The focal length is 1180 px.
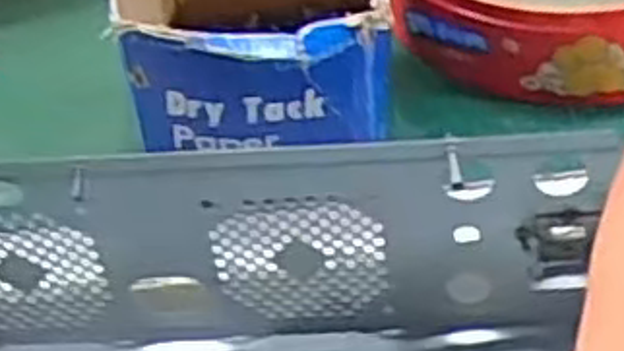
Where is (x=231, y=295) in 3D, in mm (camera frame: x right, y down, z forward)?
(-36, 54, 533)

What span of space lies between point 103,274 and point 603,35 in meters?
0.296

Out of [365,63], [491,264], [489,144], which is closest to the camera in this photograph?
[489,144]

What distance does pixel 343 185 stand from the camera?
485 millimetres

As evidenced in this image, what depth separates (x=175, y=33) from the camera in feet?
1.822

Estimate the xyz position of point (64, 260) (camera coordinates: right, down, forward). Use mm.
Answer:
(-109, 37, 526)

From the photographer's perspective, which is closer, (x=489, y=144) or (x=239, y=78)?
(x=489, y=144)

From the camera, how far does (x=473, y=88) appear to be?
0.684 meters

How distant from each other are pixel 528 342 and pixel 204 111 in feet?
0.636

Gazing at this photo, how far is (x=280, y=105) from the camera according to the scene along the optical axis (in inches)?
22.71

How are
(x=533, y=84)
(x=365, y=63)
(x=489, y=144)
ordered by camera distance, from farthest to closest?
1. (x=533, y=84)
2. (x=365, y=63)
3. (x=489, y=144)

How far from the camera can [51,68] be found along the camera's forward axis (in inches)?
29.32

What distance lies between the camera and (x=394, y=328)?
1.768ft

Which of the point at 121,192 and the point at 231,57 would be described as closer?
the point at 121,192

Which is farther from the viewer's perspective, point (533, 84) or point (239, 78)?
point (533, 84)

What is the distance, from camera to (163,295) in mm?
536

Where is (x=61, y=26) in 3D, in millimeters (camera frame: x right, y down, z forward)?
(-160, -95, 759)

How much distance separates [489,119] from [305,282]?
19.3cm

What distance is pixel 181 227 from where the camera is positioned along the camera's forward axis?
1.662 feet

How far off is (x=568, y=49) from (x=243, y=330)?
238 millimetres

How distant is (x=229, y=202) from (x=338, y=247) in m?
0.052

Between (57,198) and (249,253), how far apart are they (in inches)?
3.32

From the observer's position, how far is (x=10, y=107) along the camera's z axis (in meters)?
0.729
